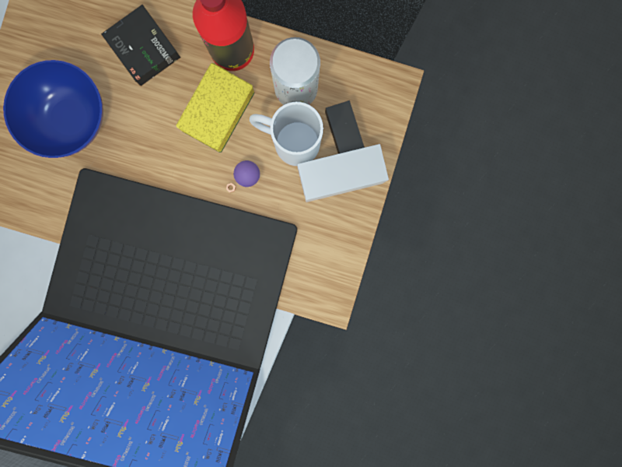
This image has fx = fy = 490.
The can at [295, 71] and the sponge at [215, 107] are 148 millimetres apart.
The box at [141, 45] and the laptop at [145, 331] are 426 millimetres apart.
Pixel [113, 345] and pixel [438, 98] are 1246 millimetres apart.
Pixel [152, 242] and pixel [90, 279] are 107 millimetres apart.
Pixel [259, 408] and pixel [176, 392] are 942 millimetres apart.
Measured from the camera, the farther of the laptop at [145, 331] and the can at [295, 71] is the laptop.
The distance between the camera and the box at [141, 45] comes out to 731 millimetres.
